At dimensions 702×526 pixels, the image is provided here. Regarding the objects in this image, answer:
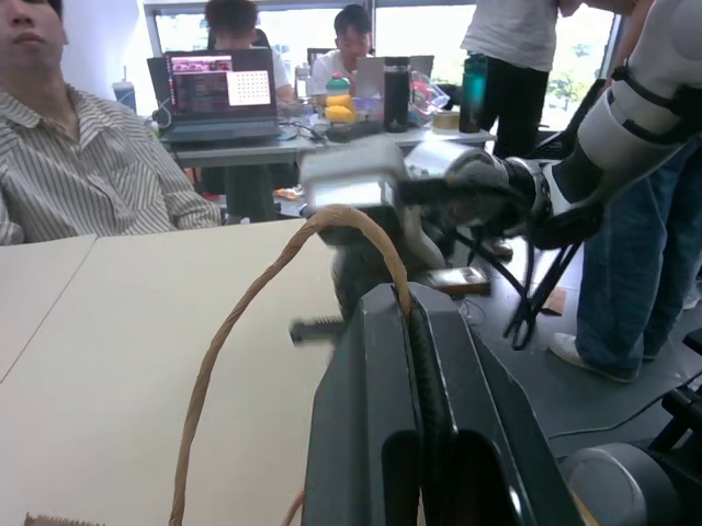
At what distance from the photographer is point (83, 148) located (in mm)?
837

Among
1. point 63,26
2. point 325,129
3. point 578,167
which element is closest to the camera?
point 578,167

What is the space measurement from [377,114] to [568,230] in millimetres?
1218

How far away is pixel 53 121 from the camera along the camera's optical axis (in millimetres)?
802

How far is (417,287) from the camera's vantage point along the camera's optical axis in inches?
3.52

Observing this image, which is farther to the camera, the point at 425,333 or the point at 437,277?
the point at 437,277

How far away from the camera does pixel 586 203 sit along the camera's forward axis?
13.31 inches

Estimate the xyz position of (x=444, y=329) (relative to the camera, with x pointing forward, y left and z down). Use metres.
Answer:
(0.074, -0.016, 0.012)

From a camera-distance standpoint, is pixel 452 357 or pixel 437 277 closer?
pixel 452 357

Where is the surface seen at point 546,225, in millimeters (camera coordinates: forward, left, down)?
(349, -157, -30)

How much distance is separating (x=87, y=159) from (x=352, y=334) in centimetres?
96.3

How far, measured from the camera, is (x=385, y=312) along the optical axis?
0.078 m

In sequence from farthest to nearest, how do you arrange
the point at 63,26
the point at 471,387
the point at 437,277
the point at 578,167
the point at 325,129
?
the point at 325,129
the point at 63,26
the point at 578,167
the point at 437,277
the point at 471,387

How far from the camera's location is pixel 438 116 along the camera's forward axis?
1.459 metres

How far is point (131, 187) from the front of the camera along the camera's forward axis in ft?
2.953

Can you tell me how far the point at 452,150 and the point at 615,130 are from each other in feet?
0.375

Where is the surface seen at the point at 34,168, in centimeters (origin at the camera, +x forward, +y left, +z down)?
(79.9, 60.3, -17.7)

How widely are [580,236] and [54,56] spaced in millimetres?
932

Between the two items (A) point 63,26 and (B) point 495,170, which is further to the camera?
(A) point 63,26

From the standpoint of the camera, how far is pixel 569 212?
342 millimetres

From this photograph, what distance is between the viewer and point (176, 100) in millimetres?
1184

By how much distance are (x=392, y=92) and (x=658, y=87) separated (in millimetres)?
1191

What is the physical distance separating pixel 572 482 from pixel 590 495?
0.065 ft
